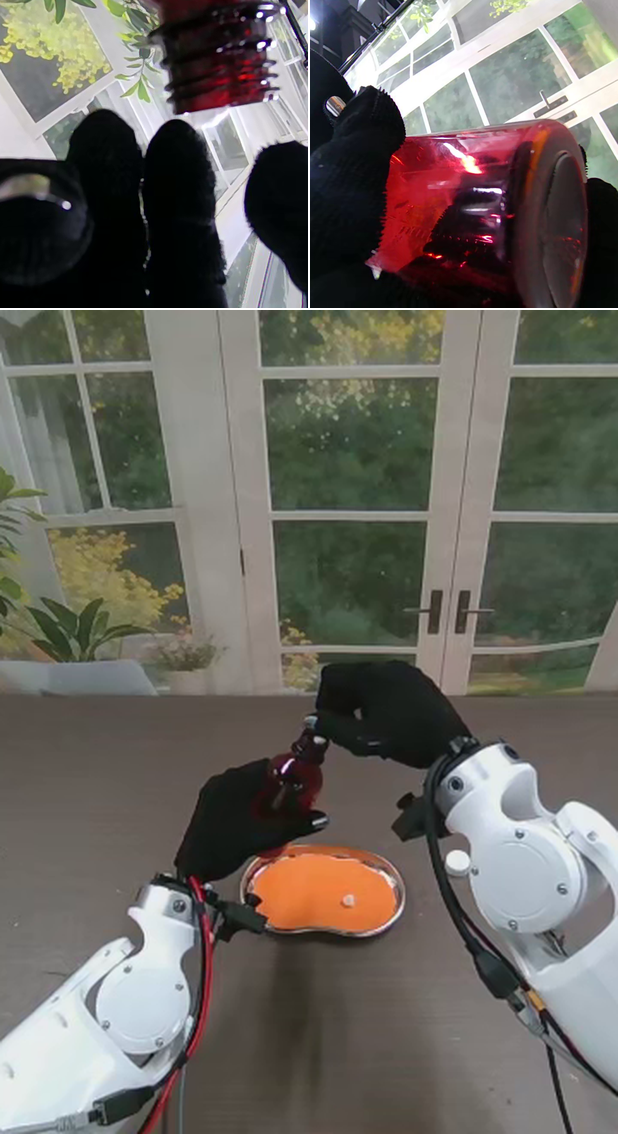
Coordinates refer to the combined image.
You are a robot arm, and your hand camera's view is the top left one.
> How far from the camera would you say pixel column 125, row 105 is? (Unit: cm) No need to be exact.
The camera sees pixel column 125, row 105 at a depth of 67 cm.
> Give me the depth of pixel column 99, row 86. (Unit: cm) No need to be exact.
Pixel column 99, row 86 appears at a camera distance of 63 cm.
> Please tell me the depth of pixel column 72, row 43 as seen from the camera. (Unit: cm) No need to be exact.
Judging by eye, pixel column 72, row 43 is 59 cm from the camera.
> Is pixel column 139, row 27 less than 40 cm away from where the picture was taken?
no
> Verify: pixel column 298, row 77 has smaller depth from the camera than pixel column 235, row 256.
no
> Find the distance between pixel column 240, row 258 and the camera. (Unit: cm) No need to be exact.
The camera sees pixel column 240, row 258 at a depth of 90 cm.
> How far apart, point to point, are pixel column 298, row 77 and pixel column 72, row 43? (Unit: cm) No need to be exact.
The distance separating pixel column 298, row 77 and pixel column 72, row 43 is roughly 80 cm.
